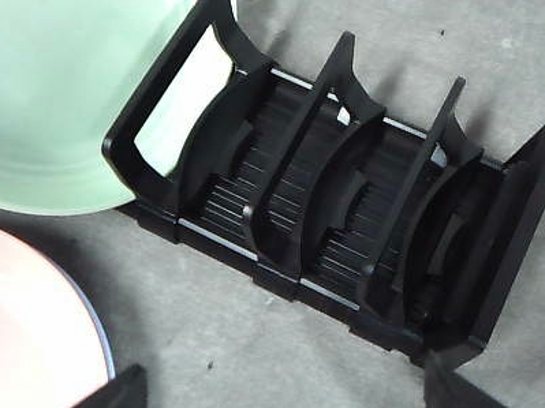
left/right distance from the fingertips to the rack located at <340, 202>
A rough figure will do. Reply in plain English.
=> The left-right offset of the rack located at <340, 202> with respect to the end effector is 30 millimeters right.
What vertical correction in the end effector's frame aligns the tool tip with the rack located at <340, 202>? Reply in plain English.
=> In the gripper's own frame, the vertical correction needed to align with the rack located at <340, 202> is 28 millimeters down.
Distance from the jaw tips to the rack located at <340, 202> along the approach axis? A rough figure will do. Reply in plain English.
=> The along-axis distance from the fingertips to the rack located at <340, 202> works out to 201 millimeters.
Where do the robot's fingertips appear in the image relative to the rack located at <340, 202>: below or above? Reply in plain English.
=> In the image, the robot's fingertips are below the rack located at <340, 202>.
